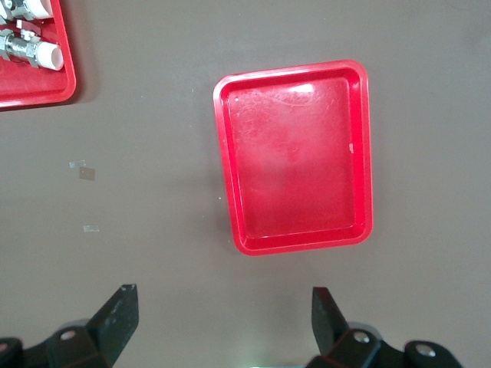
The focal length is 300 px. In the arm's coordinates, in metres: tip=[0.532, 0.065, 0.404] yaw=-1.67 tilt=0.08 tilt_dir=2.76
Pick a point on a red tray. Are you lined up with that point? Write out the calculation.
Red tray: pixel (294, 124)
Going straight down, the gripper lands at: (244, 175)
Gap right in the image ≈ 0.092 m
Gap up in the image ≈ 0.094 m
Image right, in the arm's axes = (cos(yaw), sin(yaw)) = (cos(-1.67), sin(-1.67)) = (-0.099, -0.995)
Image up, in the arm's axes = (-sin(yaw), cos(yaw)) = (0.995, -0.099)
Move = gap right × image right + gap up × image up = 0.092 × (-0.099, -0.995) + 0.094 × (0.995, -0.099) = (0.084, -0.101) m
Target = tip + move = (0.532, 0.065) + (0.084, -0.101) = (0.616, -0.036) m
Distance to move = √(0.084² + (-0.101)²) = 0.131 m
Lined up (within 0.02 m)? 0.131 ≥ 0.02, so no
